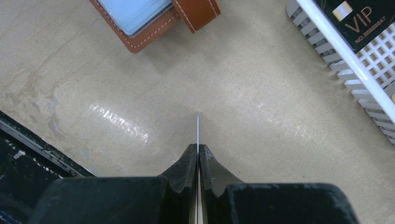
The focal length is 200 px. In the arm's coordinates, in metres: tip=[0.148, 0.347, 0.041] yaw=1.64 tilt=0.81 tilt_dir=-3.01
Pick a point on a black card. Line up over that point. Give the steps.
Black card: pixel (358, 21)
Going straight down, the gripper lands at: (201, 144)
Error right in the picture ~ 0.107 m
Error up in the picture ~ 0.089 m
Picture right, in the arm's axes = (cos(yaw), sin(yaw)) = (cos(1.64), sin(1.64)) = (-0.069, 0.998)
Picture up, in the arm's axes = (-sin(yaw), cos(yaw)) = (-0.998, -0.069)
Move = error right * picture right + error up * picture up = 0.107 * (-0.069, 0.998) + 0.089 * (-0.998, -0.069) = (-0.096, 0.101) m
New position = tip + move = (0.148, 0.347) + (-0.096, 0.101) = (0.052, 0.448) m
Distance to move = sqrt((-0.096)**2 + 0.101**2) = 0.139 m
Lined up already (within 0.02 m)? 0.139 >= 0.02, so no
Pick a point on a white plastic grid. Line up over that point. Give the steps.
White plastic grid: pixel (335, 42)
Going straight down, the gripper lands at: (201, 144)
Error right in the picture ~ 0.089 m
Error up in the picture ~ 0.073 m
Picture right, in the arm's axes = (cos(yaw), sin(yaw)) = (cos(1.64), sin(1.64)) = (-0.069, 0.998)
Picture up, in the arm's axes = (-sin(yaw), cos(yaw)) = (-0.998, -0.069)
Move = error right * picture right + error up * picture up = 0.089 * (-0.069, 0.998) + 0.073 * (-0.998, -0.069) = (-0.079, 0.084) m
New position = tip + move = (0.148, 0.347) + (-0.079, 0.084) = (0.069, 0.431) m
Distance to move = sqrt((-0.079)**2 + 0.084**2) = 0.115 m
Lined up already (within 0.02 m)? 0.115 >= 0.02, so no
